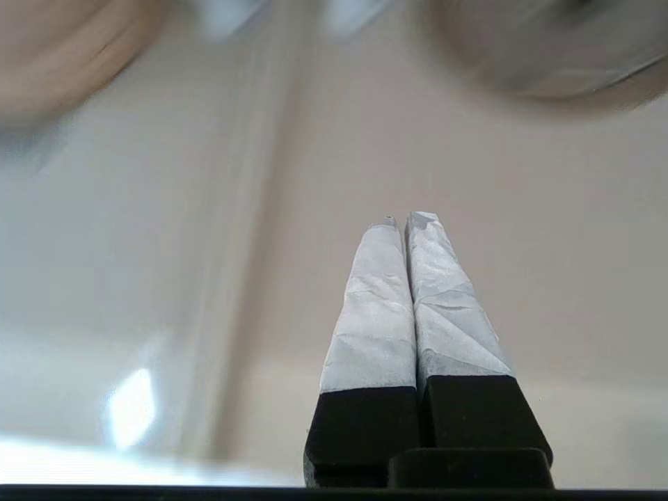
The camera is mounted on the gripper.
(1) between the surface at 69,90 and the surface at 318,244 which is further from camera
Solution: surface at 69,90
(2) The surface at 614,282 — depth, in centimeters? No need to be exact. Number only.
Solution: 35
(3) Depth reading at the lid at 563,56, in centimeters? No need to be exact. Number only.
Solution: 44
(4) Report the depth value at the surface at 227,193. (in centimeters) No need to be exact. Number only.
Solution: 44
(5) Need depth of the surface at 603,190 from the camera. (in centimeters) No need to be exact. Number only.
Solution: 38
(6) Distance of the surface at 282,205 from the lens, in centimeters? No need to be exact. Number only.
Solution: 43
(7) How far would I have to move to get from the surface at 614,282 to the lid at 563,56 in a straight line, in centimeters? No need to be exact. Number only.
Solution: 24
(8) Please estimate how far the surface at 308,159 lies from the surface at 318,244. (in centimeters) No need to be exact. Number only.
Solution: 9
